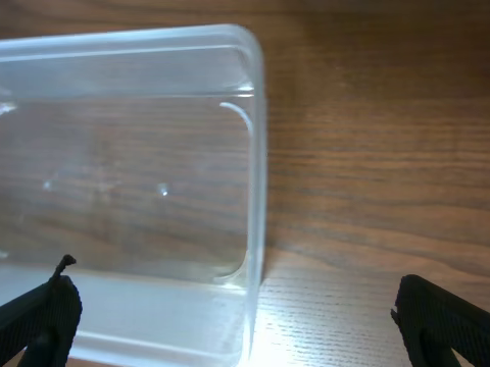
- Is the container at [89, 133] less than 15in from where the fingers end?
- yes
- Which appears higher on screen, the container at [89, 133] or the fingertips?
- the container at [89, 133]
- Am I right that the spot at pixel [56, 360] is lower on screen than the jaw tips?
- yes
